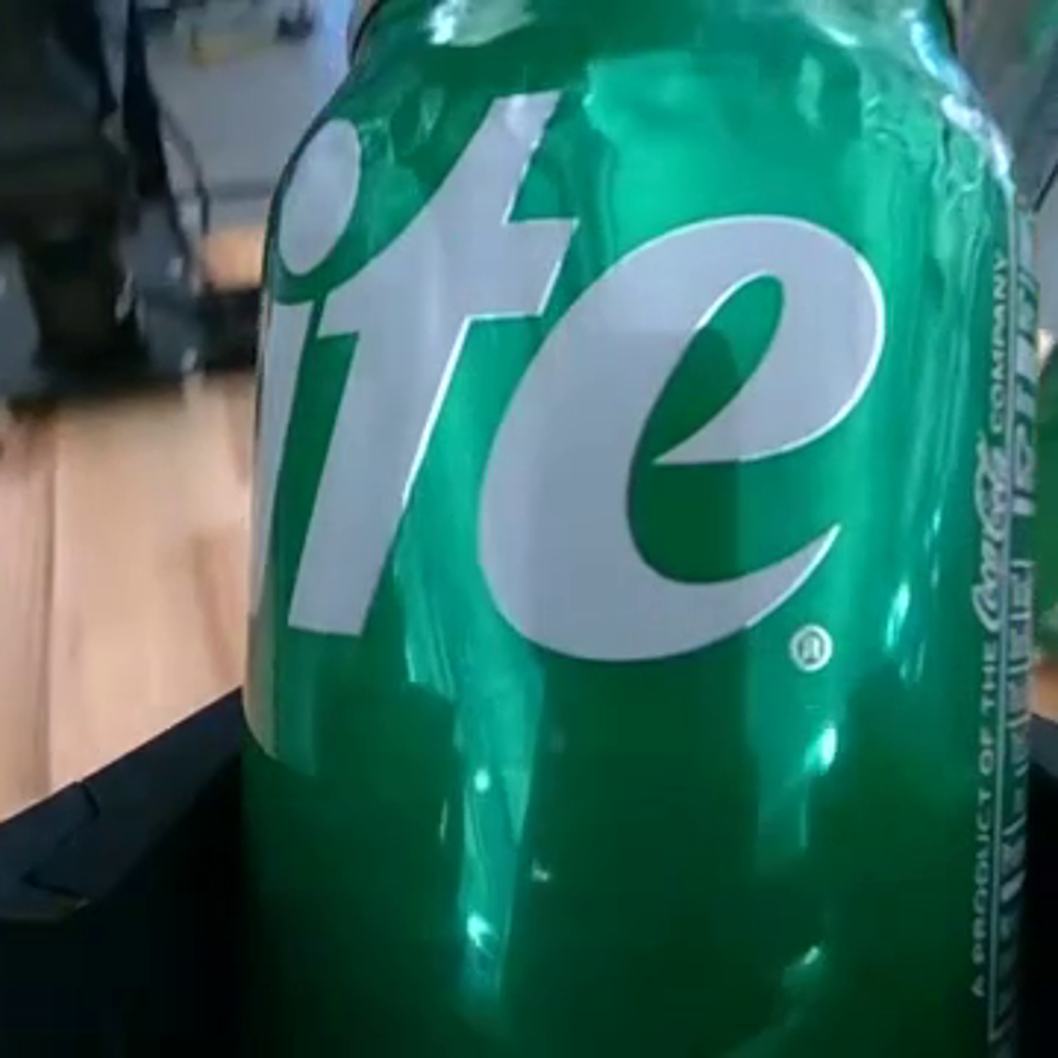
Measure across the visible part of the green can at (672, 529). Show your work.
Physical size ~ 5.5 cm
Opposite edges: (257, 529), (1024, 529)
Size in the image = 1024 - 257 = 767 px
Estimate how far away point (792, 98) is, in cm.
6.1
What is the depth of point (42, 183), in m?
0.473
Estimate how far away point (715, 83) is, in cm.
6.2
